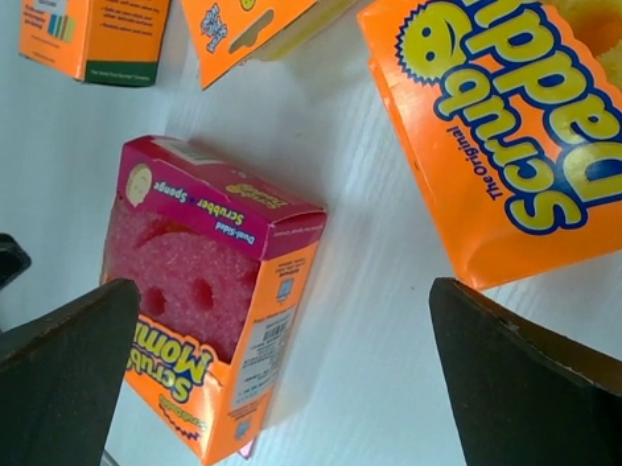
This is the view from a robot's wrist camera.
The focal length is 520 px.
1. Who's closer to the camera, the yellow sponge seen at 532,122 or the surface at 34,306?
The yellow sponge seen at 532,122
2. For this image, is the camera closer to the surface at 349,243 or not, when compared with the surface at 482,185? Reply YES or NO.
NO
3. Taking the surface at 439,0 as the reference, how far behind it is the surface at 501,288 in depth? A rough figure will do. Say it as you would aloud.
Four centimetres
4. what depth is the surface at 580,182 at
A rough figure will do. Say it as you would aloud.
Fourteen centimetres
5. Measure the straight-line distance from the yellow sponge seen at 532,122 to the surface at 482,185. A rough figure will do. Say it as you would aloud.
Two centimetres
6. In this image, is the surface at 610,424 over 11 centimetres away from the camera? Reply YES or NO.
NO
7. Could you work out the distance between the surface at 580,182 and the surface at 610,424? A rough figure will do. Say it as you would aloud.
Nine centimetres
